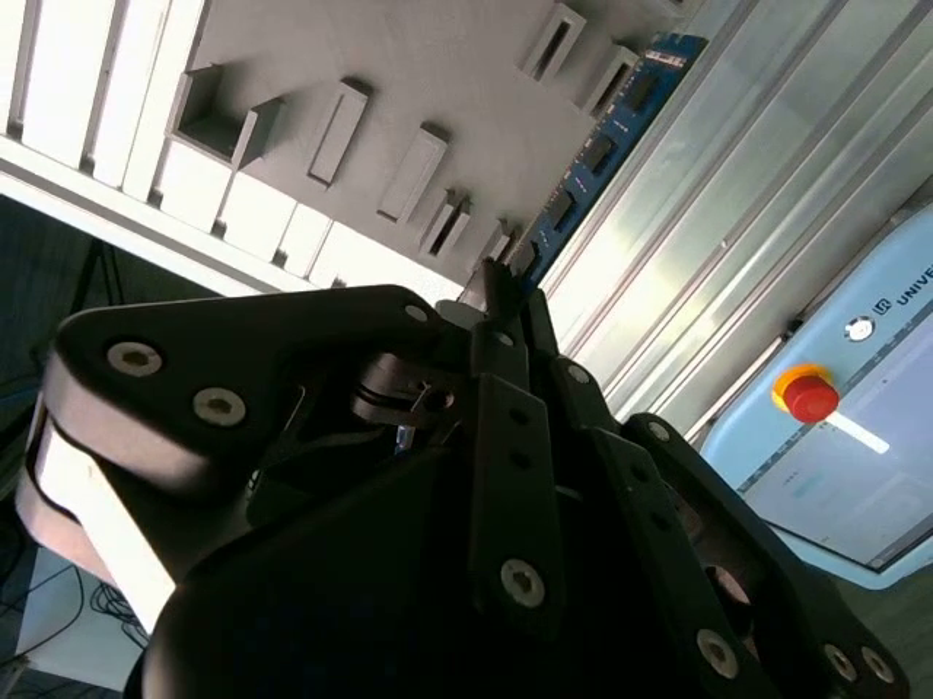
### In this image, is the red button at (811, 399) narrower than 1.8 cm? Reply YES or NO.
NO

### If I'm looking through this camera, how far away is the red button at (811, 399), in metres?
0.350

